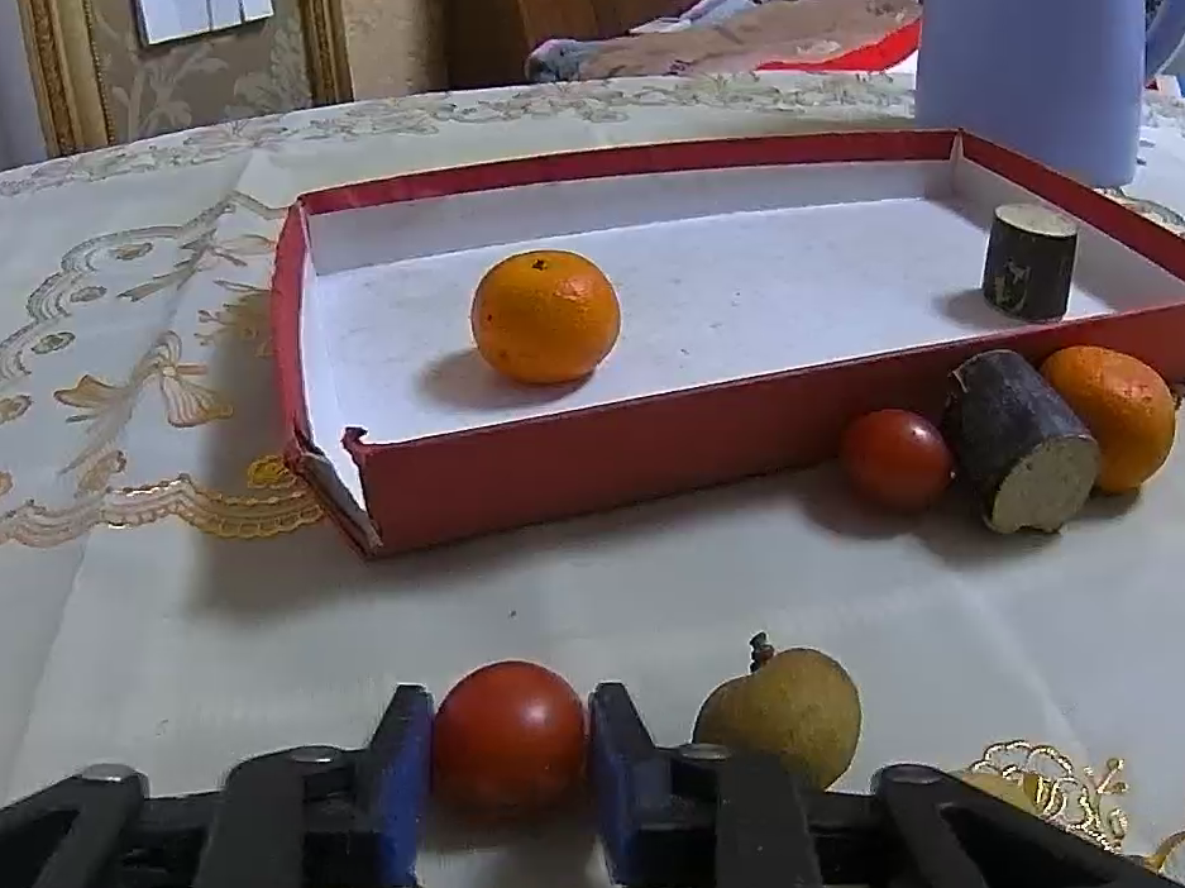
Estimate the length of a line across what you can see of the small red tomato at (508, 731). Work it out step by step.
Actual size ≈ 2.5 cm
Opposite edges: (508, 662), (508, 815)
Size in pixels = 815 - 662 = 153 px
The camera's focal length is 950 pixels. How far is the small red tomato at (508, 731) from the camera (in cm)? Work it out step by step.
Depth = focal length * actual size / size in pixels = 950 * 2.5 / 153 = 15.5 cm
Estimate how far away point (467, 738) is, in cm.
14.3
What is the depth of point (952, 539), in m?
0.211
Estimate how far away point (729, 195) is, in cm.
38.9
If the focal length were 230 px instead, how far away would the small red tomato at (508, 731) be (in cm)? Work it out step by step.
Depth = focal length * actual size / size in pixels = 230 * 2.5 / 153 = 3.8 cm
